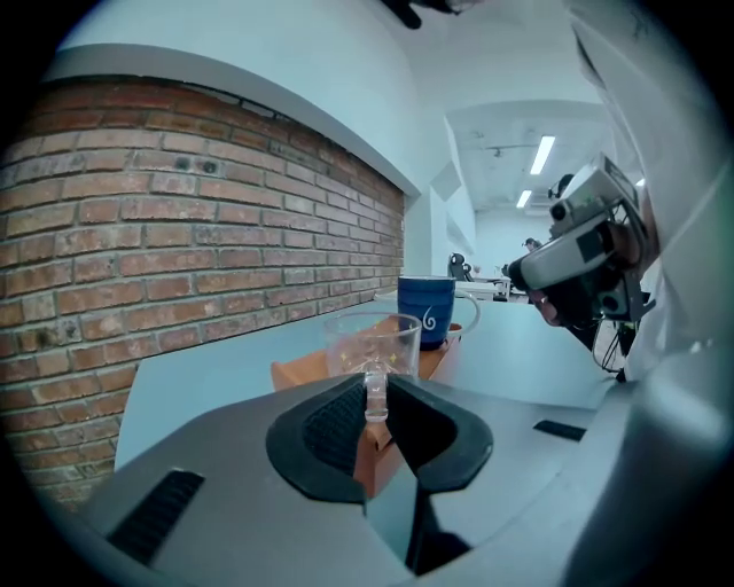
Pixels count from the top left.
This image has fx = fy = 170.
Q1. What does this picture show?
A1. A fisheye view from a gripper shows its jaws at a clear glass cup, with a mug behind it on a table beside a brick wall and another handheld device at the right.

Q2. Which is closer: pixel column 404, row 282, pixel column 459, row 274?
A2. pixel column 404, row 282

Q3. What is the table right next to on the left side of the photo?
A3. The table is next to a brick wall.

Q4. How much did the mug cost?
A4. The photo can't tell me what the mug cost.

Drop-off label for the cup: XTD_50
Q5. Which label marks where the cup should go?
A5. XTD_50

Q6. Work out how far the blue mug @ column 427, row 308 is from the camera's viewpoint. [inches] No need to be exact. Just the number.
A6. 7

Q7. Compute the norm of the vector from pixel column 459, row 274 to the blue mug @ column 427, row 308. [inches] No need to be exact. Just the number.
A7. 98

